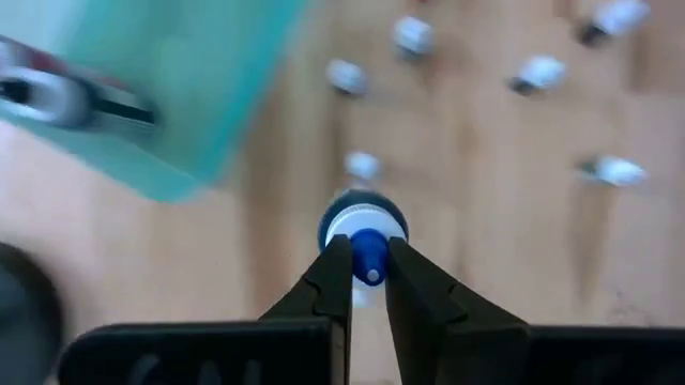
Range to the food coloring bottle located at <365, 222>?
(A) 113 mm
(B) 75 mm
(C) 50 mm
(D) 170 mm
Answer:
A
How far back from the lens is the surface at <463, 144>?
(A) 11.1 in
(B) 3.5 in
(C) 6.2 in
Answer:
A
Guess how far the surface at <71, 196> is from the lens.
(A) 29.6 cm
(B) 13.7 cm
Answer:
A
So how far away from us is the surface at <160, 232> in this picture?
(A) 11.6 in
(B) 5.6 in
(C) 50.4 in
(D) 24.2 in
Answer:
A
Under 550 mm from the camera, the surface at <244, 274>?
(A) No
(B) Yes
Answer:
B
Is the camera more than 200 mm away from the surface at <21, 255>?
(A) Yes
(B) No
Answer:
A
